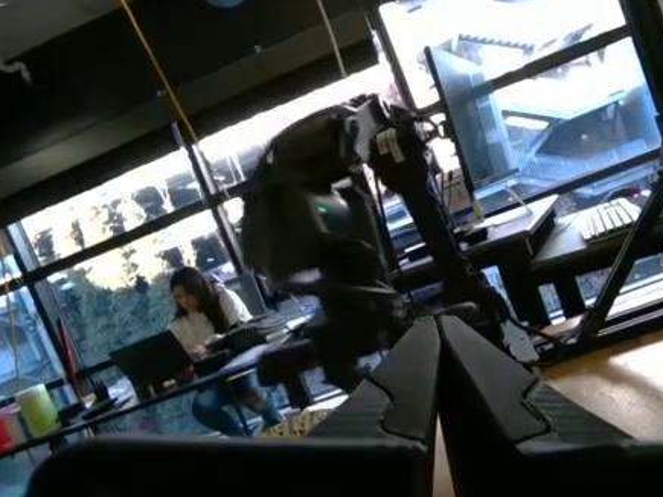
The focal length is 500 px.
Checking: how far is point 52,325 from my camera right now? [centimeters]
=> The depth is 383.5 cm.
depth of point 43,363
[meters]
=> Roughly 3.856 m from the viewpoint.
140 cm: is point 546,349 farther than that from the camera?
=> no
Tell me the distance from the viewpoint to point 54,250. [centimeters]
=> Somewhere near 380.8 cm.
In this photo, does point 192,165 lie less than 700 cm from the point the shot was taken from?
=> yes
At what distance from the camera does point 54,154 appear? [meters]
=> About 3.600 m from the camera.
